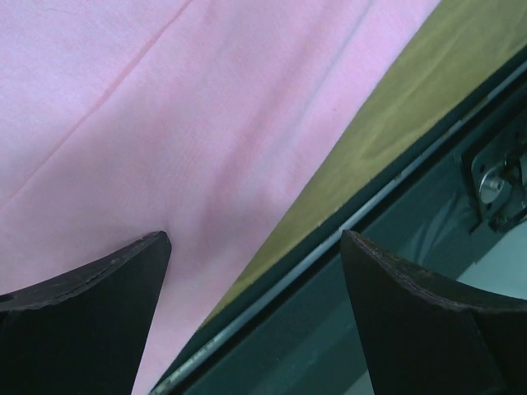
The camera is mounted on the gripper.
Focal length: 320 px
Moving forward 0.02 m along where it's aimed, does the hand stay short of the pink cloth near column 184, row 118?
yes
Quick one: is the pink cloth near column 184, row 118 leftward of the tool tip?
yes
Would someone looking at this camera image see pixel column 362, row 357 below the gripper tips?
yes
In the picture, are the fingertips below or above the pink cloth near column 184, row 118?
below
